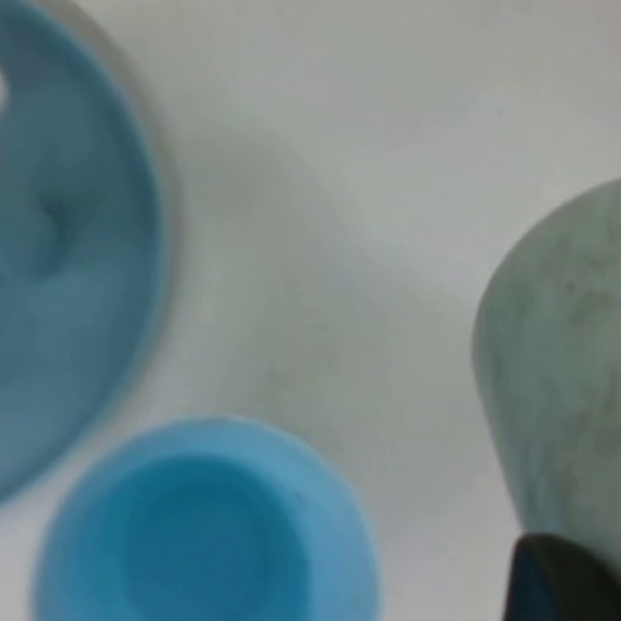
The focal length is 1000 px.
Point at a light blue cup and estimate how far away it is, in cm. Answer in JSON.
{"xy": [206, 588], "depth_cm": 30.6}
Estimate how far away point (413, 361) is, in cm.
32.9
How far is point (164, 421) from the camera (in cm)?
32.3
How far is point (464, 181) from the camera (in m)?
0.34
